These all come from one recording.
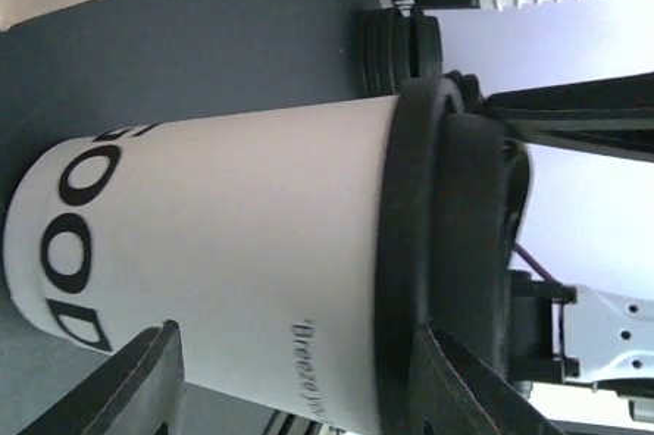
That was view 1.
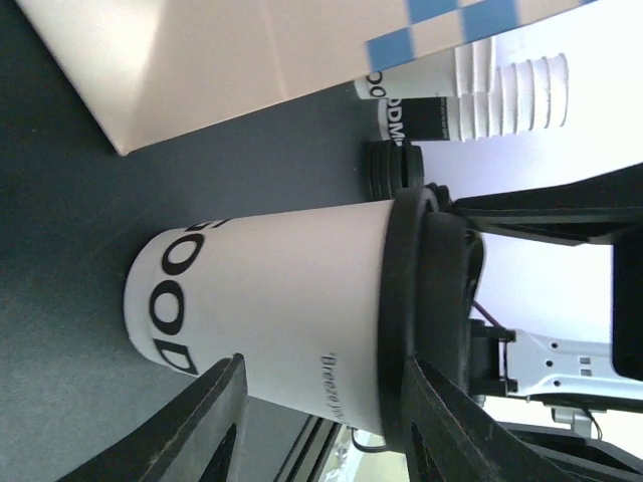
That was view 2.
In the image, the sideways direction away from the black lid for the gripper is left.
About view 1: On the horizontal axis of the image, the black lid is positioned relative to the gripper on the right.
